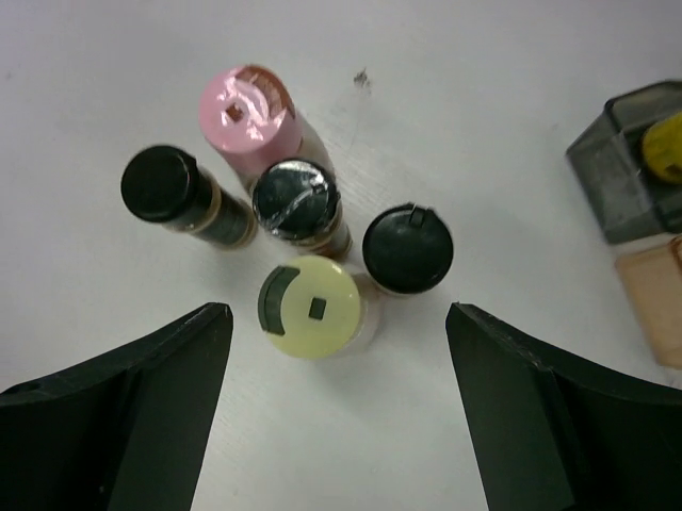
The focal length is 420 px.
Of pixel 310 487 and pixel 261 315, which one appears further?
pixel 310 487

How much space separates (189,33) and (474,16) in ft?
0.729

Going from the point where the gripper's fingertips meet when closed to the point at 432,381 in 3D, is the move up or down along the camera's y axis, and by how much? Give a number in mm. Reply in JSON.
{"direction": "down", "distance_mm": 63}

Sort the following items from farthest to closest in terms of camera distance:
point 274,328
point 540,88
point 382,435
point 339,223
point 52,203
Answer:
point 52,203, point 540,88, point 382,435, point 339,223, point 274,328

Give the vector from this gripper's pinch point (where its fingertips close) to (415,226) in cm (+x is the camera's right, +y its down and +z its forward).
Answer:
(3.4, -3.3, 3.7)

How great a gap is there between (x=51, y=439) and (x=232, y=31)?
0.340 m

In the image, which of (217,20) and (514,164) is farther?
(217,20)

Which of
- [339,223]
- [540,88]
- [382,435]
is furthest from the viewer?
[540,88]

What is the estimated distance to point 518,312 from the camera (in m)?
0.275

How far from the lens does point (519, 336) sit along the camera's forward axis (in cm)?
10.4

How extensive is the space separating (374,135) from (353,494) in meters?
0.245

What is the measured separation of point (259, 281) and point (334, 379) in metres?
0.085

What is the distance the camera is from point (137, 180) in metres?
0.206

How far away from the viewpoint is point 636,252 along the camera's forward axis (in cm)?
25.3

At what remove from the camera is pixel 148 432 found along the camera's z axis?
0.089m

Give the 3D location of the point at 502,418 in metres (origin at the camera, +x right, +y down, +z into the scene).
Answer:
(0.040, 0.040, 0.100)

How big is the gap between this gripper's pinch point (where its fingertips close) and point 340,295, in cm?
3.5

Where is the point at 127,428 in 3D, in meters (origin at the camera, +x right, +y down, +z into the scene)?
(-0.041, 0.034, 0.080)

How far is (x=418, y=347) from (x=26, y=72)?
1.263 ft

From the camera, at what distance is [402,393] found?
0.276 metres

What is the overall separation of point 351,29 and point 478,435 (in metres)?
0.301

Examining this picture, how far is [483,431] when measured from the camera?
113mm

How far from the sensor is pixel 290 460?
0.277 metres

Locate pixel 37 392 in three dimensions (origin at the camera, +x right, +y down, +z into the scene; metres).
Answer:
(-0.051, 0.023, 0.070)

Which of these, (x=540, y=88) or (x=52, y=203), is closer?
(x=540, y=88)

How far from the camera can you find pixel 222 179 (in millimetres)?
312

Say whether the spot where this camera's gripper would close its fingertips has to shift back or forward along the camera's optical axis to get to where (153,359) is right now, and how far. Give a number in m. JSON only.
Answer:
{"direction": "back", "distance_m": 0.057}
